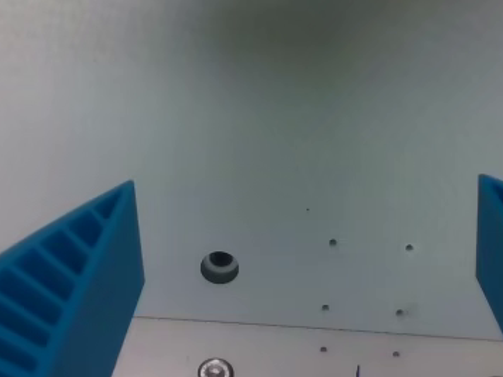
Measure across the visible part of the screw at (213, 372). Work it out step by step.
Physical size ≈ 1.8 cm
Opposite edges: (198, 372), (233, 372)
Size in pixels = 233 - 198 = 35 px
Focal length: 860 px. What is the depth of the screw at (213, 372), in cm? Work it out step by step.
Depth = focal length · physical size / size in pixels = 860 · 1.8 / 35 = 44.2 cm
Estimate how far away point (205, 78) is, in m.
0.371
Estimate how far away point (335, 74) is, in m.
0.372
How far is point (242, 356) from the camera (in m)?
0.435
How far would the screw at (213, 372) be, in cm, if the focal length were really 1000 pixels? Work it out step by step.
Depth = focal length · physical size / size in pixels = 1000 · 1.8 / 35 = 51.4 cm
